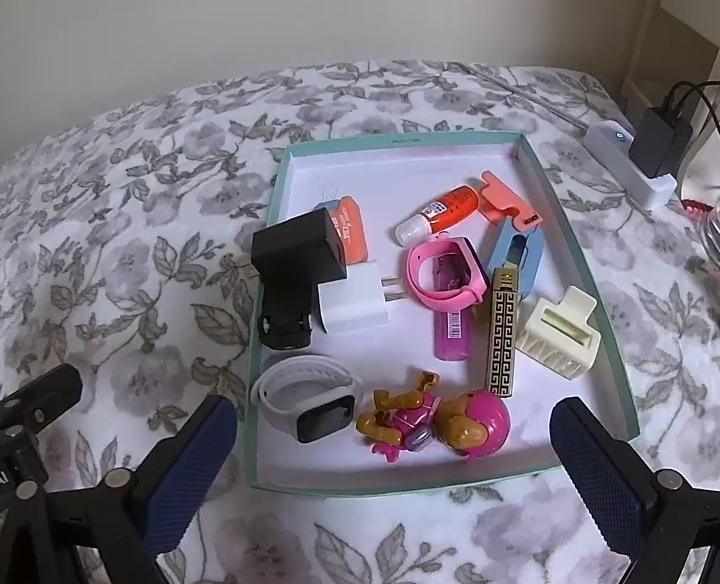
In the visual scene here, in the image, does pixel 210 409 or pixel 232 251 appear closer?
pixel 210 409

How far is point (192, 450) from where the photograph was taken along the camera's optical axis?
82mm

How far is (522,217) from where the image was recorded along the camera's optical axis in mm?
272

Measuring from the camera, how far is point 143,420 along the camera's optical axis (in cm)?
23.8

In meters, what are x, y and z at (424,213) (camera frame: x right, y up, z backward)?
(0.050, 0.061, -0.284)

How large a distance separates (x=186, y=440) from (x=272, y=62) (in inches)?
23.34

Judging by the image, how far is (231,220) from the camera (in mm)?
336

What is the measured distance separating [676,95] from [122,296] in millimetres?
885

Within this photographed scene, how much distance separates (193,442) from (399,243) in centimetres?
23.7

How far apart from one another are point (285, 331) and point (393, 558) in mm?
154

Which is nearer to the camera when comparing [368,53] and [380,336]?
[380,336]

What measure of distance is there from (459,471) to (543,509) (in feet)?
0.195

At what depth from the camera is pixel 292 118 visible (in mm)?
419

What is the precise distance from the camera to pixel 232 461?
0.219 metres

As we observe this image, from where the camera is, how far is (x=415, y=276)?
26.4 centimetres

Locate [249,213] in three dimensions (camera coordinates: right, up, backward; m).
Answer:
(-0.104, 0.072, -0.338)

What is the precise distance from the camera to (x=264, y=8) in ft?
1.440

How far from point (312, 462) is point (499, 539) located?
0.122 metres

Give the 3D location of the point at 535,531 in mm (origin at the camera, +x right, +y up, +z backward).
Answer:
(100, -143, -173)

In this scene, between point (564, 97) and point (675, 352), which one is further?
point (564, 97)

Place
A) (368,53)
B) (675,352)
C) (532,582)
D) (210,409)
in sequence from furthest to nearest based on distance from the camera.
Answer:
(368,53)
(675,352)
(532,582)
(210,409)

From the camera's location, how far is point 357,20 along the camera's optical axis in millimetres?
454

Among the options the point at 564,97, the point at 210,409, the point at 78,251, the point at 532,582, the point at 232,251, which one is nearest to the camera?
the point at 210,409
